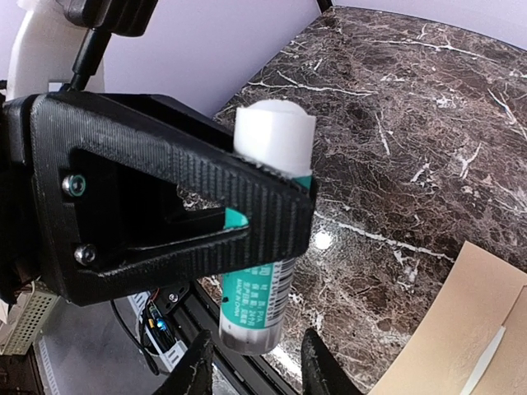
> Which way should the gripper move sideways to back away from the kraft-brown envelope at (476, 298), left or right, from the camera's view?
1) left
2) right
1
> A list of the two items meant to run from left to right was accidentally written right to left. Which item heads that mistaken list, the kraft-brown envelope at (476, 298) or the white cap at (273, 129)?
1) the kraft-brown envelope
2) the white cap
1
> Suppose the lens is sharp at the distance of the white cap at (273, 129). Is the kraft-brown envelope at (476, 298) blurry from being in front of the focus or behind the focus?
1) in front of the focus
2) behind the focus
2
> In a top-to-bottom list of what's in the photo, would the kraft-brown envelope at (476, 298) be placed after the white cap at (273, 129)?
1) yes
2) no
1
